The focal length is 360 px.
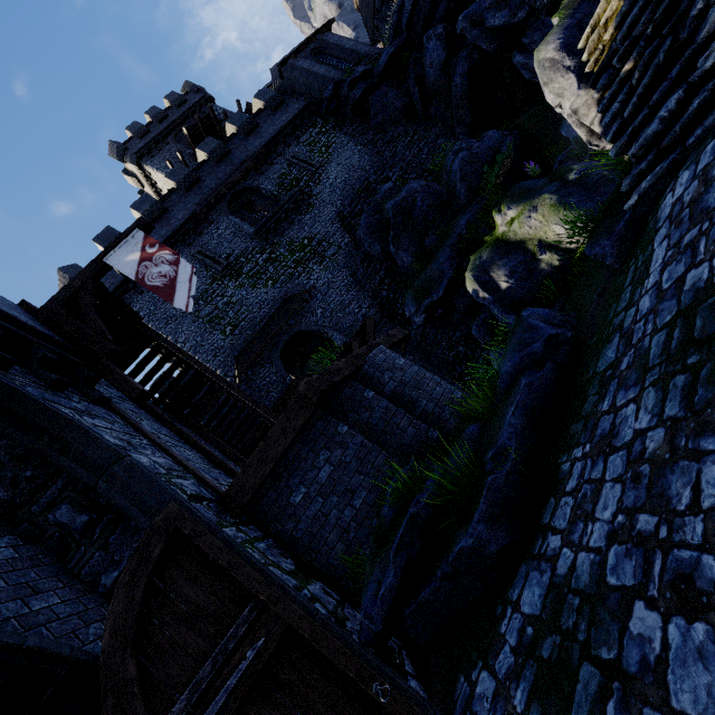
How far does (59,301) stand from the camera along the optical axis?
8148 mm

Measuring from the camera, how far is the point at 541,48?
23.6 ft

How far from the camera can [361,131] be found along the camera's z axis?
81.6 ft

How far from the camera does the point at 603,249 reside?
18.3 ft

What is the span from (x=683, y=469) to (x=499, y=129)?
2434 centimetres

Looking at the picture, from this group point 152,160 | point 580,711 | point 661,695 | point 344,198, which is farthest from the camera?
point 152,160

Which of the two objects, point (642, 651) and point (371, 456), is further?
point (371, 456)

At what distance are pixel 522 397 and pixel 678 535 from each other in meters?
3.01

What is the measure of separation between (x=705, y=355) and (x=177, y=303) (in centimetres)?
839

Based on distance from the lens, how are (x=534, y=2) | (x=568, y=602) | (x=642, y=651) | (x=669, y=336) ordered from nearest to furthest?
(x=642, y=651), (x=568, y=602), (x=669, y=336), (x=534, y=2)

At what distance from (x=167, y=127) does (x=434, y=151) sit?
27090 mm

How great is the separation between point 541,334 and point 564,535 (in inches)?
139

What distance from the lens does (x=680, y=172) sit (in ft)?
13.7

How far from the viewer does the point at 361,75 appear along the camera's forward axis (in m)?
24.9

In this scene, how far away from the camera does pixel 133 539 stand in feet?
13.3

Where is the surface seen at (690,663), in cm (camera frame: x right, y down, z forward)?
(175, 161, 188)

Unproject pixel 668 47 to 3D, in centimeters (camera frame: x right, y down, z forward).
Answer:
(396, -395, 455)

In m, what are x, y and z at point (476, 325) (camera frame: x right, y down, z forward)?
(4.37, -1.17, 13.12)

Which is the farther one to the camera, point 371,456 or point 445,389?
point 445,389

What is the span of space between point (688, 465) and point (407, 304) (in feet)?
45.5

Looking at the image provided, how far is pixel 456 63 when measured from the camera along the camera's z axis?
21609mm

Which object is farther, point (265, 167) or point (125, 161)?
point (125, 161)

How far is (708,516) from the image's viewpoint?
2.07 metres
